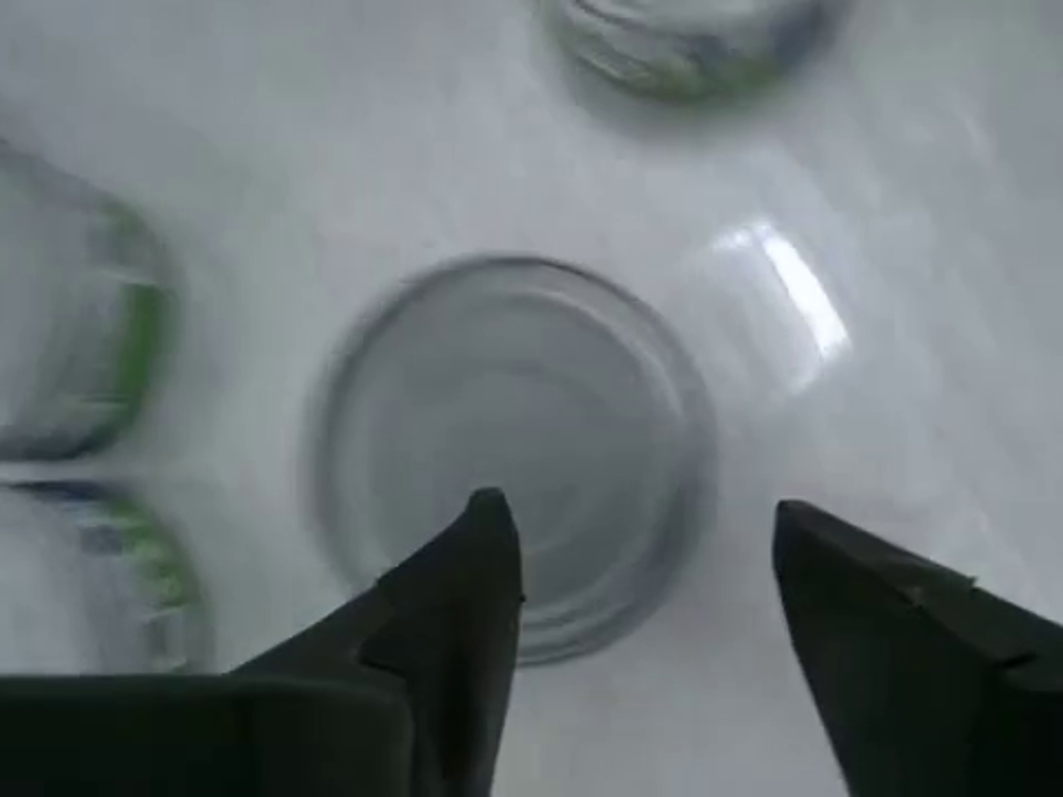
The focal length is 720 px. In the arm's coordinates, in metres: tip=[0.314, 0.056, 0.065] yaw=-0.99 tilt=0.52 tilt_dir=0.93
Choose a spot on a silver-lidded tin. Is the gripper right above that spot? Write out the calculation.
Silver-lidded tin: at (512, 452)
Spot straight below the gripper: (673, 518)
Offset right in the picture ≈ -0.033 m
Offset up in the picture ≈ 0.013 m
Picture right, in the arm's axes = (cos(yaw), sin(yaw)) = (cos(-0.99), sin(-0.99)) = (0.549, -0.836)
Picture up, in the arm's axes = (-sin(yaw), cos(yaw)) = (0.836, 0.549)
Move = offset right × picture right + offset up × picture up = -0.033 × (0.549, -0.836) + 0.013 × (0.836, 0.549) = (-0.007, 0.035) m
New position = tip + move = (0.314, 0.056) + (-0.007, 0.035) = (0.307, 0.091) m
Length of the move = √((-0.007)² + 0.035²) = 0.036 m
Lined up (within 0.02 m)? 0.036 ≥ 0.02, so no
